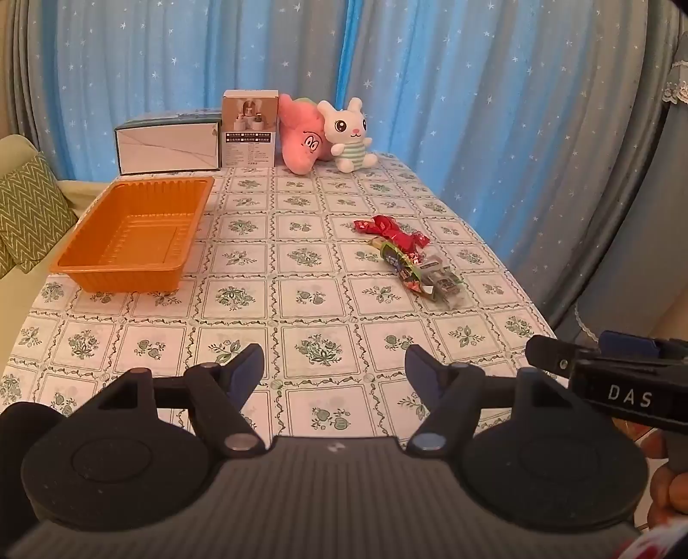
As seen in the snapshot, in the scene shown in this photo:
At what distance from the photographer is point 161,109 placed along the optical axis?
0.905 m

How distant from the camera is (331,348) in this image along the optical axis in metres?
0.370

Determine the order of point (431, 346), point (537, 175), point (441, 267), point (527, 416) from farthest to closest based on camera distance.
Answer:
point (537, 175) → point (441, 267) → point (431, 346) → point (527, 416)

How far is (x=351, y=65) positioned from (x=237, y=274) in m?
0.720

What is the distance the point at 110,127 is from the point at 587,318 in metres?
2.119

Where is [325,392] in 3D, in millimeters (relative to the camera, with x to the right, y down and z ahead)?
(-11, 128, 323)

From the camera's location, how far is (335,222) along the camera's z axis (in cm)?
58.9

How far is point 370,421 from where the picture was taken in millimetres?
300

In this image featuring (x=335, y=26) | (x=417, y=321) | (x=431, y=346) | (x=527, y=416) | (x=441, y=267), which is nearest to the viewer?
(x=527, y=416)

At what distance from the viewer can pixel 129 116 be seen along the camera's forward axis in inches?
36.55

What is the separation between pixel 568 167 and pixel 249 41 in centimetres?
121.0

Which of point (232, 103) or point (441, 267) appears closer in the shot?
point (441, 267)

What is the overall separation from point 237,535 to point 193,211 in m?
0.597

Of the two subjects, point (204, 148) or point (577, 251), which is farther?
point (577, 251)

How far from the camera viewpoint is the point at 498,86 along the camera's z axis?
79.8 cm

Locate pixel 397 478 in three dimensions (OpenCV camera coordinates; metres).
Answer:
(0.011, 0.038, 0.050)

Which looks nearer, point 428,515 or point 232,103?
point 428,515

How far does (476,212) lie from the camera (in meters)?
1.092

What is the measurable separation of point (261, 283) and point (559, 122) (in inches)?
45.01

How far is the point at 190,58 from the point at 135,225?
697 millimetres

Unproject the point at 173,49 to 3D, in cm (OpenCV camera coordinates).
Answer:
(-53.6, -73.2, 76.9)

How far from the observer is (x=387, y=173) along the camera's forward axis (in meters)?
0.819

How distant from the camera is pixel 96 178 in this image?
1.093 meters
